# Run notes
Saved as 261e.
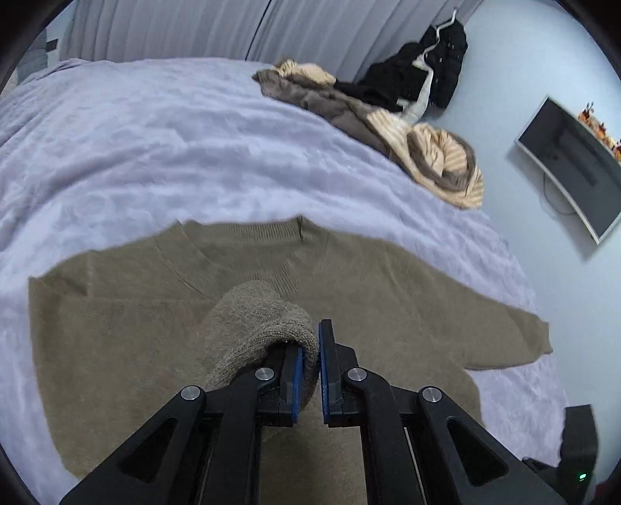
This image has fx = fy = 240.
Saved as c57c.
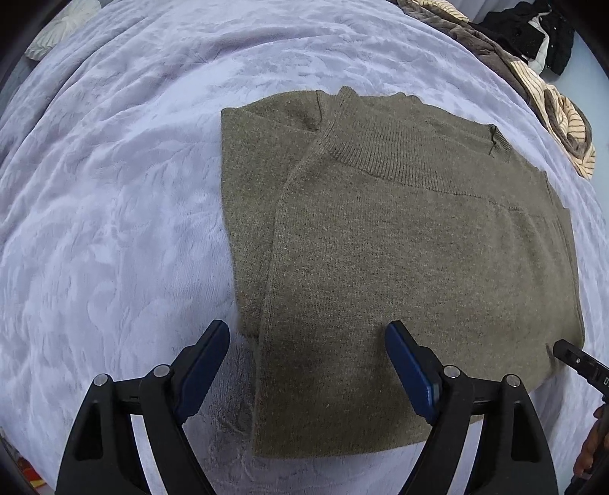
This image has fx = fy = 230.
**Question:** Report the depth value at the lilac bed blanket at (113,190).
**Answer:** 15.2 centimetres.

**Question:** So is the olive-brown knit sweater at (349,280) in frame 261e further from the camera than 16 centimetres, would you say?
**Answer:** Yes.

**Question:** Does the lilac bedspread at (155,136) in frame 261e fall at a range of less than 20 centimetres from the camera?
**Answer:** No.

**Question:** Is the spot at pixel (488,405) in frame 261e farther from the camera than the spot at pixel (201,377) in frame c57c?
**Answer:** Yes.

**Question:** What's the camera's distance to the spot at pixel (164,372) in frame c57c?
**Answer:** 6.8 centimetres.

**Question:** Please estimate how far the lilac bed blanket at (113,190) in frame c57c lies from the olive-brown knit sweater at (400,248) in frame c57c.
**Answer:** 24.1 centimetres.

